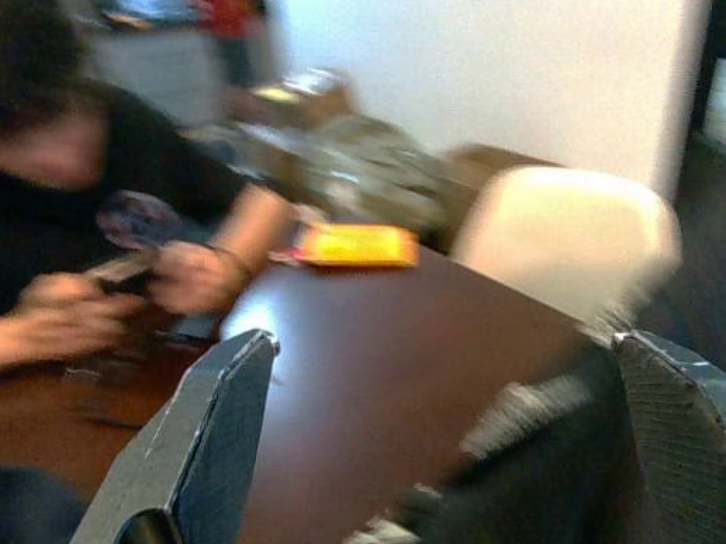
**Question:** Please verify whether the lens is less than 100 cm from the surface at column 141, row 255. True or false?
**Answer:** True.

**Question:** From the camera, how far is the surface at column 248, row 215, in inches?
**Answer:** 33 in.

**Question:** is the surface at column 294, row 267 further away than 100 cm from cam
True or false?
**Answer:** False.

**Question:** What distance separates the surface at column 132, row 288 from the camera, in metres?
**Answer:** 0.59 m.

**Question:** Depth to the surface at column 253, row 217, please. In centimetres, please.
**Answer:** 85 cm.

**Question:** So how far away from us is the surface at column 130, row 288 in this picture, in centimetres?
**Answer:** 58 cm.

